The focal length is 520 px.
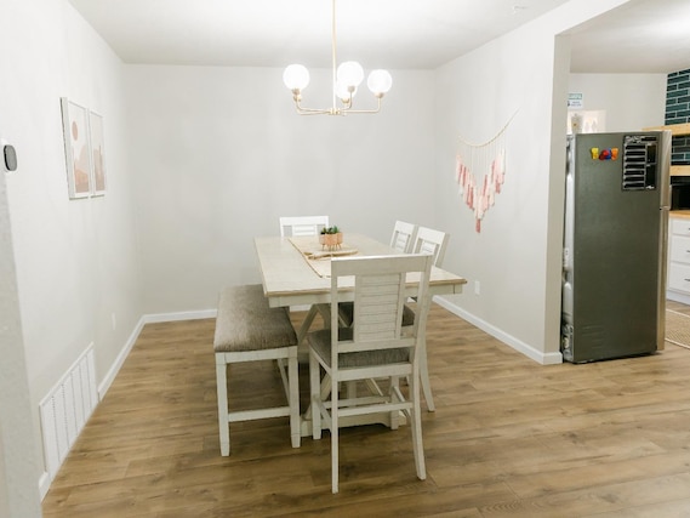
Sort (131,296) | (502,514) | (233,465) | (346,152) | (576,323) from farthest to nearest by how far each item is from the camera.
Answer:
1. (346,152)
2. (131,296)
3. (576,323)
4. (233,465)
5. (502,514)

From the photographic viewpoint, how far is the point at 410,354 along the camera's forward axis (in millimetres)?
2367

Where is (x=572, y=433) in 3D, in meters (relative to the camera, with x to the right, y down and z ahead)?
(1.17, 0.89, 2.69)

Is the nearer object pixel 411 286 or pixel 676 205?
pixel 411 286

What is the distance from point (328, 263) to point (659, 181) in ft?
7.95

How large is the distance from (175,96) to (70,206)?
2190mm

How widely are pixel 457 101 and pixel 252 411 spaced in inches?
135

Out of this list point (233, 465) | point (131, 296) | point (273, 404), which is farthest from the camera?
point (131, 296)

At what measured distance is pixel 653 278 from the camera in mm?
3695

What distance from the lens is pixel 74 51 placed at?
3015 mm

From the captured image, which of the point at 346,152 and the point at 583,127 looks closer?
the point at 583,127

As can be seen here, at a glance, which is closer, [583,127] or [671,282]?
[583,127]

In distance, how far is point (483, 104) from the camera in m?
4.31

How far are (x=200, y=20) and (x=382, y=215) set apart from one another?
2.58 meters

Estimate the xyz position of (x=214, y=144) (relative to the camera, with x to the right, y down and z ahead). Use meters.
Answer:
(-1.20, -1.04, 4.78)

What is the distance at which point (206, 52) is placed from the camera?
419cm

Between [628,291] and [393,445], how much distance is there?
7.13 feet

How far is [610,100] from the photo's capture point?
18.3ft

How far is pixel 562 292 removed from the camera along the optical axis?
3.68 m

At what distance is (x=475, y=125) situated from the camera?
4450 mm

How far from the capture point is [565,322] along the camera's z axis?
3667mm

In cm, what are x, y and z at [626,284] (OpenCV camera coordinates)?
(196, 18, 367)

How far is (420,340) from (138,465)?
4.70ft
